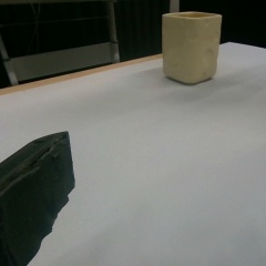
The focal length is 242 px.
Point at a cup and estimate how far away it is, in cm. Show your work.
Pixel: (191, 47)
Endpoints: (163, 48), (217, 48)
Span in pixels = 217 - 163 = 54 px
True span: about 9.6 cm
Distance = focal length * true span / span in pixels = 242 * 9.6 / 54 = 43.0 cm
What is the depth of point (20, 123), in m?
0.318
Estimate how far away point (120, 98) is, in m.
0.388
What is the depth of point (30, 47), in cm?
166.4
